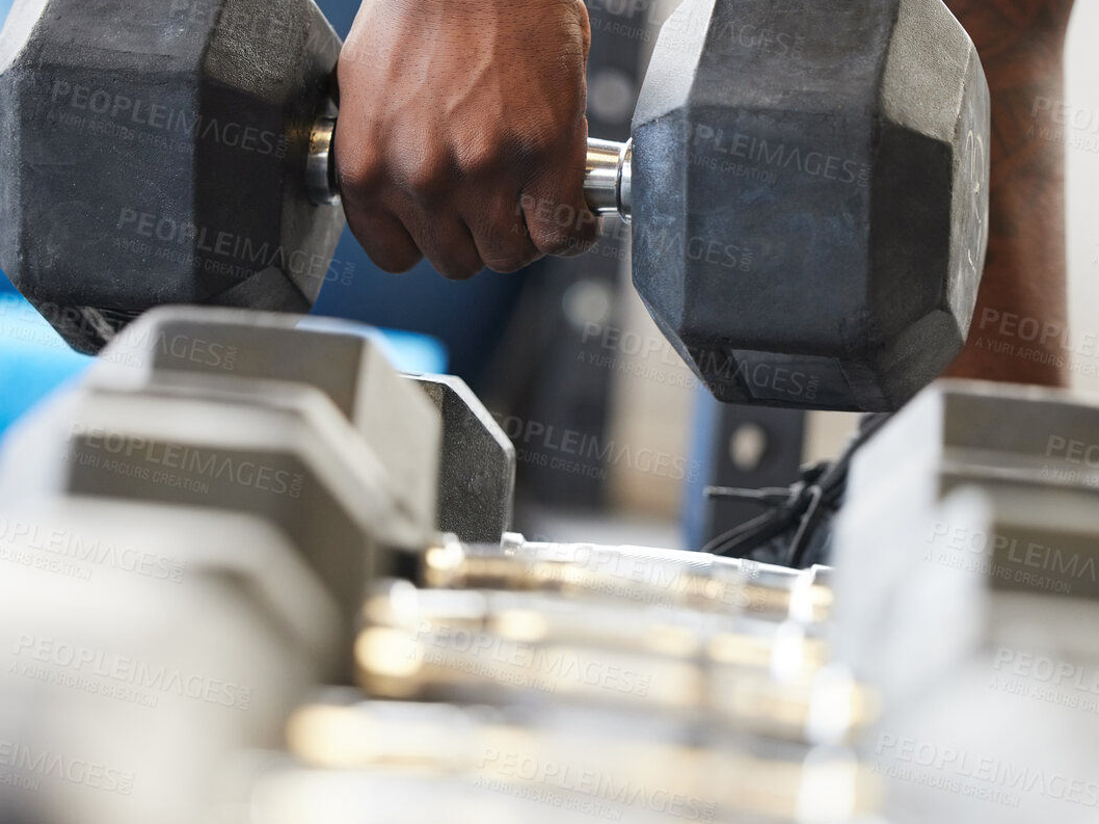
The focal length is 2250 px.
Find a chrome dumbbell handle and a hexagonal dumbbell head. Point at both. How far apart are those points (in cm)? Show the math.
Chrome dumbbell handle: pixel (595, 170), depth: about 87.4 cm
Hexagonal dumbbell head: pixel (811, 182), depth: about 78.4 cm
Offset in the image plane: about 7.6 cm
Depth offset = 87.4 - 78.4 = 9.0 cm
Straight-line distance = sqrt(offset in the image plane^2 + depth offset^2) = sqrt(7.6^2 + 9.0^2) = 11.8 cm
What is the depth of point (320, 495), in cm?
64.5
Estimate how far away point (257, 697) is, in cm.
58.6
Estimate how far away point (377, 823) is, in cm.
58.0
